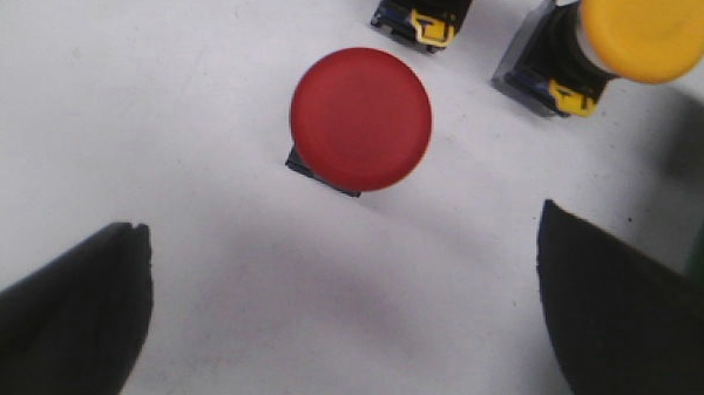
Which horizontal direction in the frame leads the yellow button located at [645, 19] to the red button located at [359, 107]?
left
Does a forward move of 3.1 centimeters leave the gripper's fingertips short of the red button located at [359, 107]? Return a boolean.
true
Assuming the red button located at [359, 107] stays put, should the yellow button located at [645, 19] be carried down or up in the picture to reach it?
down
